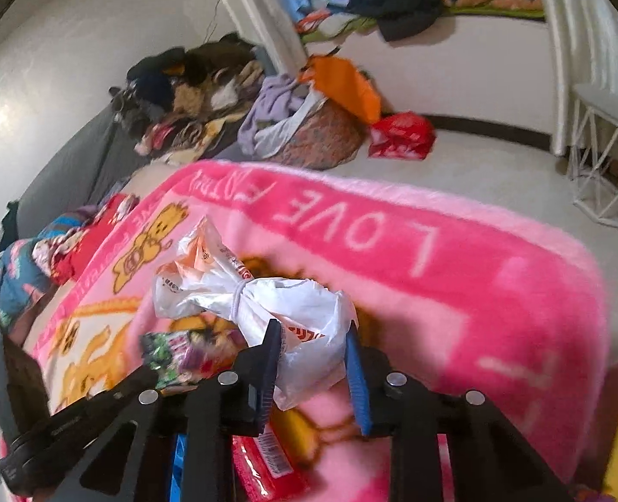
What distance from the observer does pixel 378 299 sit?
0.592ft

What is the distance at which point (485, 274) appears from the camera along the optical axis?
149 millimetres

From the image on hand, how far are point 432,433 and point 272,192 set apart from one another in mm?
281

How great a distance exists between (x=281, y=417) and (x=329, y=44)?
68.35 inches

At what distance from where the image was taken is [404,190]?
0.246 metres

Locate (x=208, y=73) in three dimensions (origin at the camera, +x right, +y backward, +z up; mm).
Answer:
(-591, -1220, 1048)

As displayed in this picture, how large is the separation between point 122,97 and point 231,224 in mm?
1620

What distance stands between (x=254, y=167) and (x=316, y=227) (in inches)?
7.75

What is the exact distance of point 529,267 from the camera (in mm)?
135

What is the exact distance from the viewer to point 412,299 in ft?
0.548

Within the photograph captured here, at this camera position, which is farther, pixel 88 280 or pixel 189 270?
pixel 88 280

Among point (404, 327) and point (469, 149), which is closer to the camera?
point (404, 327)

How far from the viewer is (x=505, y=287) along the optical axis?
13.7 centimetres

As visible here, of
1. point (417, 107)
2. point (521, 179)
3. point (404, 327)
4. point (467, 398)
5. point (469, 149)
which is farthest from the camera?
point (417, 107)

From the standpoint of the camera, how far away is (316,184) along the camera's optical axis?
29.5 cm

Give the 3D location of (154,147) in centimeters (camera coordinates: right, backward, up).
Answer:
(-95.0, -134.5, 65.0)

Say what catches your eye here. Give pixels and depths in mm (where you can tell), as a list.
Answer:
- wire stool (606,152)
- white plastic bag (301,312): 118 mm
- pink blanket (464,281): 154 mm

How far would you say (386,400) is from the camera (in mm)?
68
